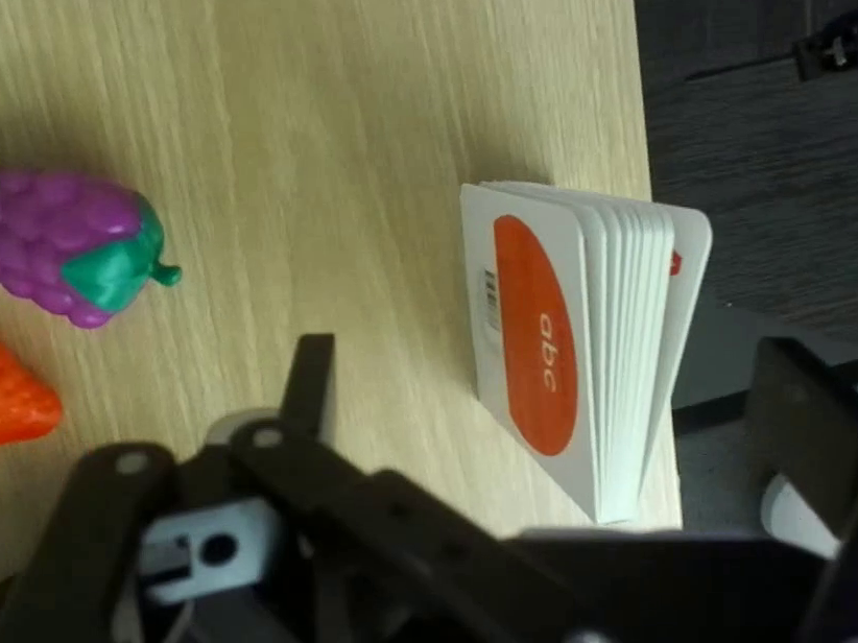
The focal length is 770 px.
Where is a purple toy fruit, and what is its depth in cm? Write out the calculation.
Position in the image: (55, 232)
Edges: (15, 295), (75, 173)
Apparent size = √((75 - 15)² + (295 - 173)²) = 136 px
Physical size ≈ 4.1 cm
Depth = focal length × physical size / apparent size = 770 × 4.1 / 136 = 23.2 cm
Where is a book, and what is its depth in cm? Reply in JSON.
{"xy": [585, 260], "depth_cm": 20.6}
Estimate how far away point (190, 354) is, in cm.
28.1
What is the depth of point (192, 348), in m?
0.281
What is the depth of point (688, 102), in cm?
122.2
